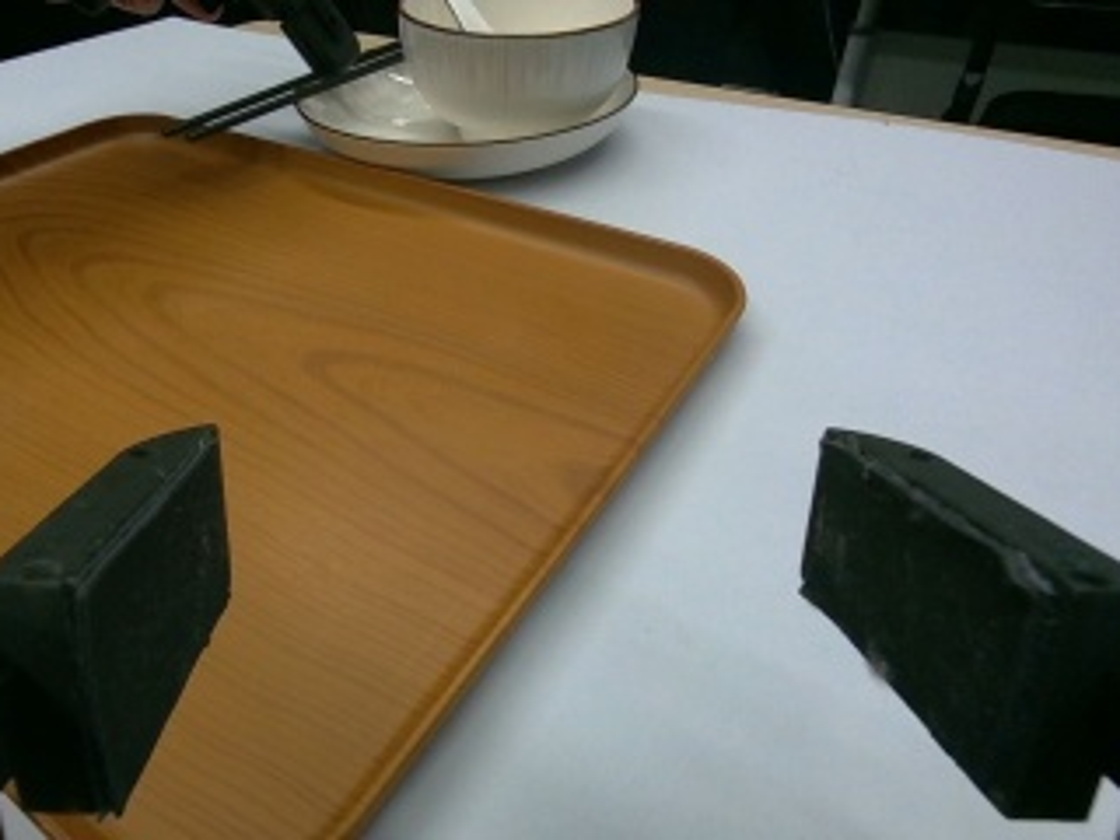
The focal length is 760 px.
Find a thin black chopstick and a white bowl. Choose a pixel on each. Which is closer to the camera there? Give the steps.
Thin black chopstick: pixel (222, 117), depth ≈ 40.5 cm
White bowl: pixel (516, 78), depth ≈ 33.4 cm
Depths: 33.4 < 40.5
Answer: white bowl
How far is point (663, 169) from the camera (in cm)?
38.3
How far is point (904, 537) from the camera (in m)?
0.081
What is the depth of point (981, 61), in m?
1.051
